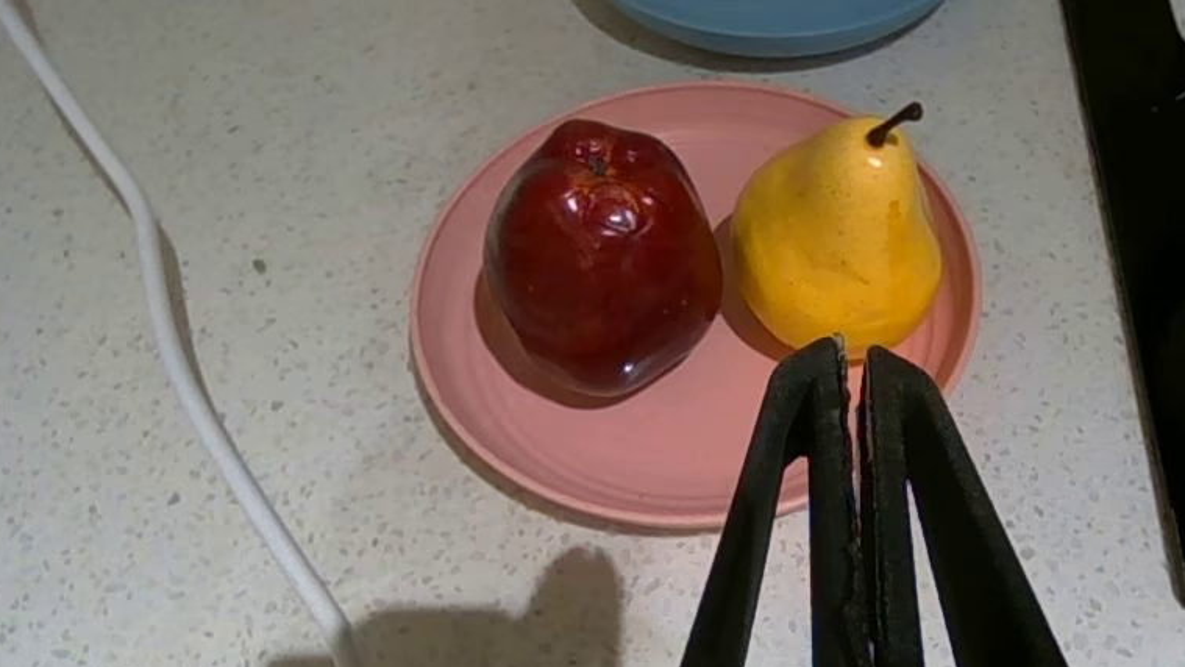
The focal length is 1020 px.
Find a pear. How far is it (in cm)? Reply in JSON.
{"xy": [832, 230], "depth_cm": 31.7}
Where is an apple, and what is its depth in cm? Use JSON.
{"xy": [603, 274], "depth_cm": 30.4}
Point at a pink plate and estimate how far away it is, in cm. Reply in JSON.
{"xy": [631, 461], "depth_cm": 35.0}
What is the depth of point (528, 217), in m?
0.301
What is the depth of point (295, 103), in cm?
45.8
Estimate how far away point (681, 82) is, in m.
0.428
